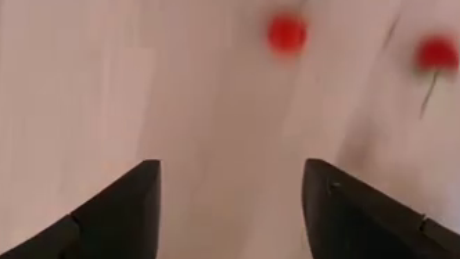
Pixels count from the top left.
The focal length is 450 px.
how far sideways is the small red cherry at pixel (287, 32) from the tool tip
A rough figure will do. Spell it out.
right: five centimetres
What distance is the small red cherry at pixel (287, 32) from the camera at? A rough figure will do. Spell it out.
twenty-eight centimetres
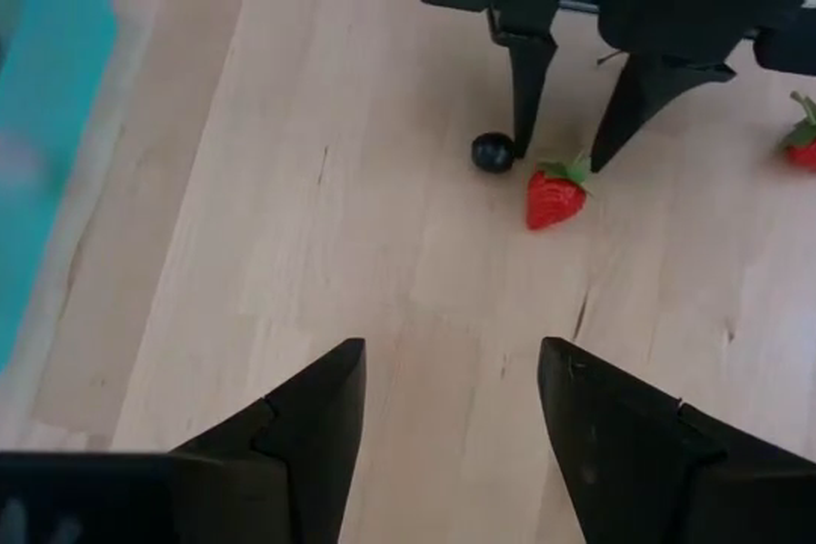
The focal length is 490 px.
how far sideways is the small dark round fruit at pixel (493, 156) from the tool tip
A rough figure will do. Spell it out.
right: four centimetres
What distance is the small dark round fruit at pixel (493, 156) from the camera at? A rough figure will do. Spell it out.
twenty-eight centimetres
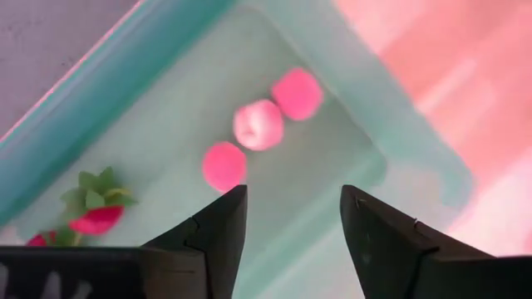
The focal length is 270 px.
What distance is the small round pink fruit at pixel (258, 120) from the camera at? A rough figure will do. Spell it out.
sixteen centimetres
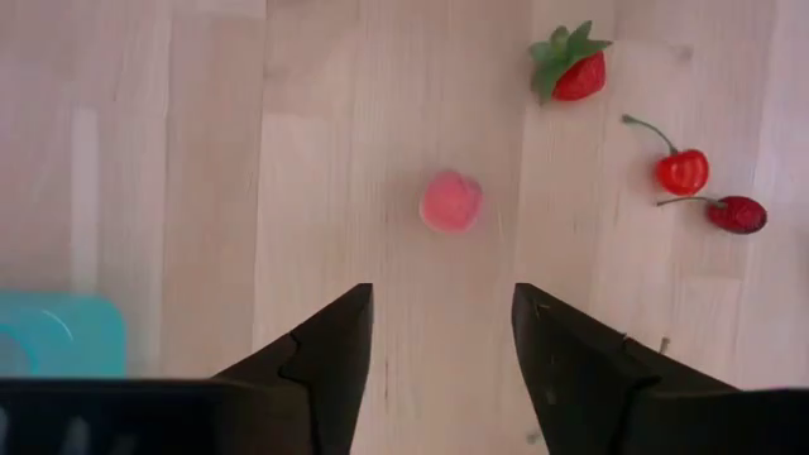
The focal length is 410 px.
What distance is the small round pink fruit at pixel (453, 196) from the camera at? A rough figure will do. Spell it out.
twenty centimetres
